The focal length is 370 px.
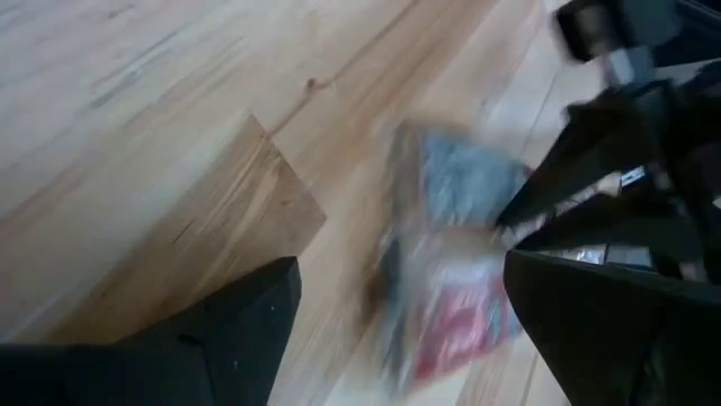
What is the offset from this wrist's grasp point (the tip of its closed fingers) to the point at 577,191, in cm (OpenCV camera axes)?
(9.6, -2.7, 7.1)

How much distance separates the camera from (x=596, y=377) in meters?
0.068

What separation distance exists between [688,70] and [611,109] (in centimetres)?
3.3

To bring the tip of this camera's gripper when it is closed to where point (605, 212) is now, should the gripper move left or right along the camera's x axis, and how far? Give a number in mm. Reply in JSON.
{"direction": "right", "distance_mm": 111}

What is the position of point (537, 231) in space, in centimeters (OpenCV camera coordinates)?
(9.1, 1.3, 19.0)

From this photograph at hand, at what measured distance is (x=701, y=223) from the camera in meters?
0.176

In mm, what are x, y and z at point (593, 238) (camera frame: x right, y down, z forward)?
(116, 16, 182)

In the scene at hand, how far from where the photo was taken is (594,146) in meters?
0.172

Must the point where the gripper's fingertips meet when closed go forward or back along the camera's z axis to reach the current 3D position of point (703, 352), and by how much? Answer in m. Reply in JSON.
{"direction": "back", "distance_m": 0.063}

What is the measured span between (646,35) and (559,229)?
0.330 feet

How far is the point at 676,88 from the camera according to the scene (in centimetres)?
16.1

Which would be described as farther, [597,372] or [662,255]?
[662,255]

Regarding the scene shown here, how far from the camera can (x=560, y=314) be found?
77mm

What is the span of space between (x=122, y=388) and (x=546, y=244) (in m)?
0.188

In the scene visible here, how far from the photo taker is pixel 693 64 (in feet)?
0.530

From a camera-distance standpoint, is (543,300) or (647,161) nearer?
(543,300)

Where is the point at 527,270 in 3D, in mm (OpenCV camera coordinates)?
(40, 16, 90)

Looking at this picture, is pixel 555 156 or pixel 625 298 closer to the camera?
pixel 625 298

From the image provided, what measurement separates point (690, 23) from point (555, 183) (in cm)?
8.8

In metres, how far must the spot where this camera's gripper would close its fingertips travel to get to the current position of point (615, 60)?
0.170

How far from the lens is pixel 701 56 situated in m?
0.158

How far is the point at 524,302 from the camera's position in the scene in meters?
0.093

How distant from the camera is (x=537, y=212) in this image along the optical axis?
18.3cm

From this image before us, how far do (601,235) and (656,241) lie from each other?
0.029 metres

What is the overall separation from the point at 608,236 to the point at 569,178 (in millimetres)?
36
